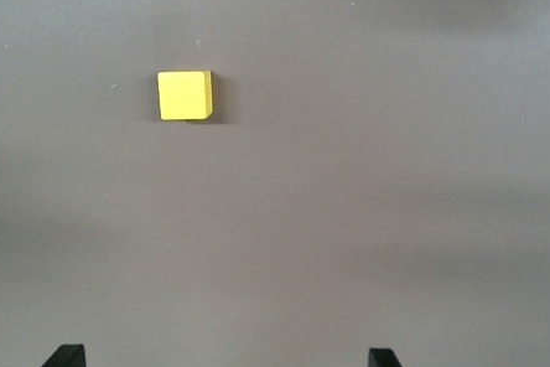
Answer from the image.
How far is the yellow block from me, looking through this camera?

Approx. 50.6cm.

What gripper opening do I need for the yellow block?

Approx. 5.4cm.

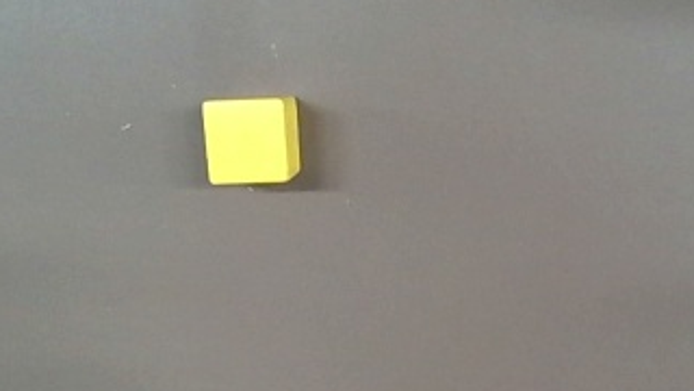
How far is the yellow block from me, looking through this camera?

Approx. 50.4cm.

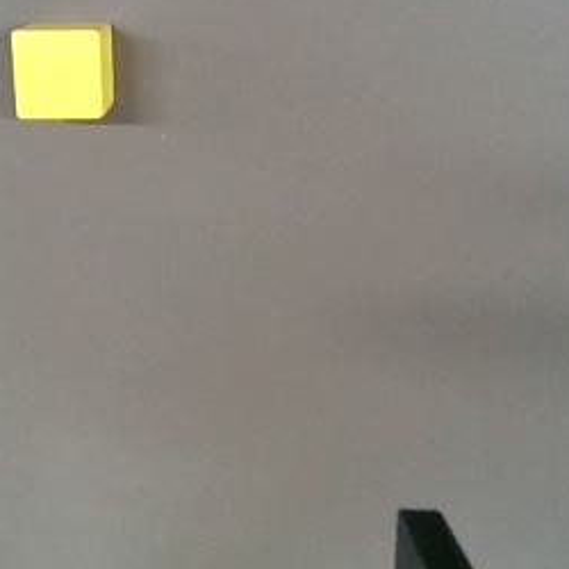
How far is the yellow block from me, looking through this camera?

Approx. 48.8cm.

